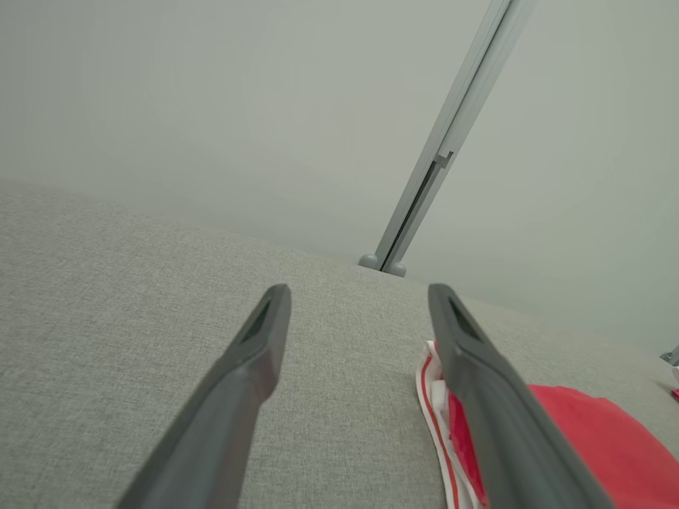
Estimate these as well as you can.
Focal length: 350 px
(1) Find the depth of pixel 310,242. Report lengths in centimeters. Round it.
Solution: The depth is 75 cm.
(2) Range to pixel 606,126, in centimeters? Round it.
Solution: Its depth is about 66 cm.
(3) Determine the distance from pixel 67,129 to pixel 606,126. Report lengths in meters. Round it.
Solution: Just about 1.00 m.
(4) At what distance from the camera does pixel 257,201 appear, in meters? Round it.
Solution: 0.70 m or so.
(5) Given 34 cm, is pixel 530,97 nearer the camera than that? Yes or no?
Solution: No
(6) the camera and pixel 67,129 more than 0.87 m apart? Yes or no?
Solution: No
